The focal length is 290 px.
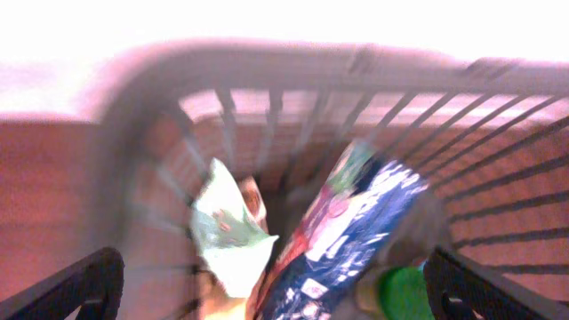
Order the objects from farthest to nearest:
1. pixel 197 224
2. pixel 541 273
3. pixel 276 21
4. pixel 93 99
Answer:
pixel 93 99 → pixel 541 273 → pixel 276 21 → pixel 197 224

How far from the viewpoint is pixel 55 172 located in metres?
0.386

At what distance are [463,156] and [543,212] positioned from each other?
0.097m

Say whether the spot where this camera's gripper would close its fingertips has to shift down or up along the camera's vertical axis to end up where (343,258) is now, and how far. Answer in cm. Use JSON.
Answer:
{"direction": "down", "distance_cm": 4.8}

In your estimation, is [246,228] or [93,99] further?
[93,99]

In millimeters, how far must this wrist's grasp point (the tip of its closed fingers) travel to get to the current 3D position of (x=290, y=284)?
170

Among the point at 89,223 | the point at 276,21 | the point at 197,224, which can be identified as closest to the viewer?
the point at 89,223

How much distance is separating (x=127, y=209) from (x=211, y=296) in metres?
0.139

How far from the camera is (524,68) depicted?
0.694 ft

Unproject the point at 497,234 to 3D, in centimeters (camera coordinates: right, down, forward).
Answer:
(26.3, 9.1, 35.4)

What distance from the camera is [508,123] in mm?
288

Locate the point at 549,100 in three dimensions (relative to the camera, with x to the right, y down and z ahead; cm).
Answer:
(23.0, -5.3, 24.9)

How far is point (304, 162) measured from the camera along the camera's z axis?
327 millimetres

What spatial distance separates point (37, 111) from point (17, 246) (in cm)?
18.6

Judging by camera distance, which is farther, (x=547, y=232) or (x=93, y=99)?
(x=93, y=99)

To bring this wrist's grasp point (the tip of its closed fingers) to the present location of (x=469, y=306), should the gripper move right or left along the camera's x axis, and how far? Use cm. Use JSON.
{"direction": "right", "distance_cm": 5.0}

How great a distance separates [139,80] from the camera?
6.57 inches

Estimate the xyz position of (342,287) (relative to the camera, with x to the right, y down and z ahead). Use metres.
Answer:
(0.050, 0.111, 0.251)

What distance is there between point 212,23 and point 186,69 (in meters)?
0.135

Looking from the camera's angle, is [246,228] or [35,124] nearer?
[246,228]

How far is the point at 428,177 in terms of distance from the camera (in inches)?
16.81

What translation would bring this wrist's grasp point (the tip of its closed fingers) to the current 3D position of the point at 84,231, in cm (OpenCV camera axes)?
(-9.5, 0.0, 4.1)

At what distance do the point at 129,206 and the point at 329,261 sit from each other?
15.9 cm

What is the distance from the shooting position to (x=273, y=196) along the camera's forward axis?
1.287ft

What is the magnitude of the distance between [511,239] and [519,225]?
0.069ft

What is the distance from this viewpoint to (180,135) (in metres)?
0.209

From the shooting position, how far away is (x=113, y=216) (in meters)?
0.151
